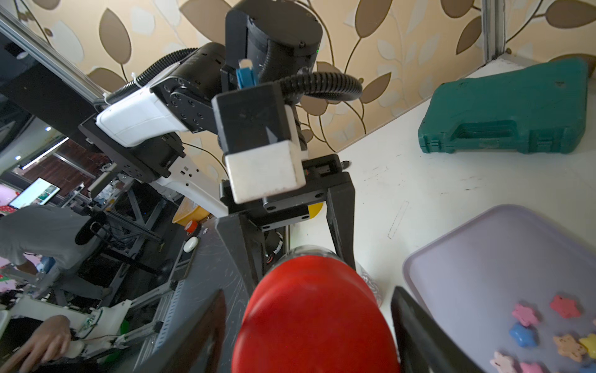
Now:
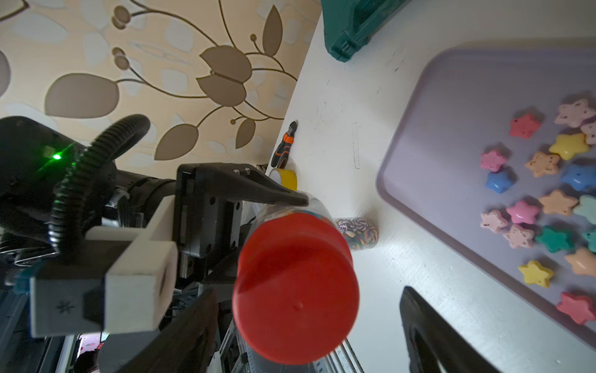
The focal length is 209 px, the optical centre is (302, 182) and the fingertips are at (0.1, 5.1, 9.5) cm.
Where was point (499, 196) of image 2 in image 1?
[517, 348]
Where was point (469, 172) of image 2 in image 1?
[498, 310]
